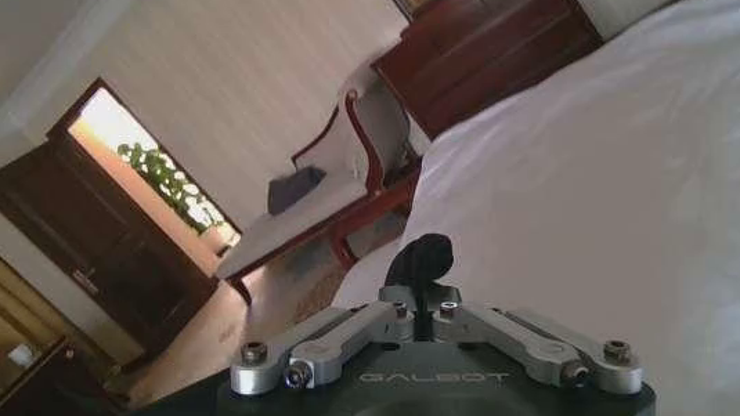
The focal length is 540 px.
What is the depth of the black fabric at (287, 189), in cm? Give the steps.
Physical size ~ 44.2 cm
Edges: (269, 202), (317, 168)
Size in the image = sqrt((317 - 269)**2 + (202 - 168)**2) = 59 px
Depth = focal length * physical size / size in the image = 540 * 44.2 / 59 = 404.5 cm
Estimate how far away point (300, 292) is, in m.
3.510
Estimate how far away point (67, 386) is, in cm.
295.3
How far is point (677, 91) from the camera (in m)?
1.005
